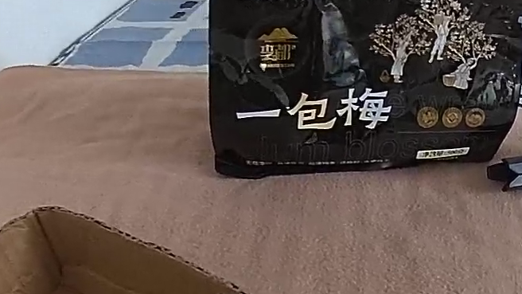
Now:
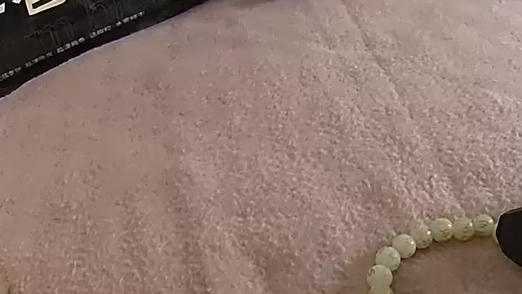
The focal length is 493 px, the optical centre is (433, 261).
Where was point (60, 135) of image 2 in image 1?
[321, 265]
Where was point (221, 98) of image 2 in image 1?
[458, 292]
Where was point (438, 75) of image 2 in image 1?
out of view
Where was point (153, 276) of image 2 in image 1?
out of view
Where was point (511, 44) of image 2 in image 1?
out of view
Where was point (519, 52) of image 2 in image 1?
out of view
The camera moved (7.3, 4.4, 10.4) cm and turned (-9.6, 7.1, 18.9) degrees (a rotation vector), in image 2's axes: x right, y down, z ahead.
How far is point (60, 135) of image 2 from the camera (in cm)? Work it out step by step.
Match in image 1: (321, 265)
Lens distortion: too large to triangulate
Depth by eye ≈ 18.1 cm
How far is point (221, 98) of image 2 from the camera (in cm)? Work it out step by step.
Match in image 1: (458, 292)
Lens distortion: too large to triangulate
Depth by eye ≈ 20.3 cm
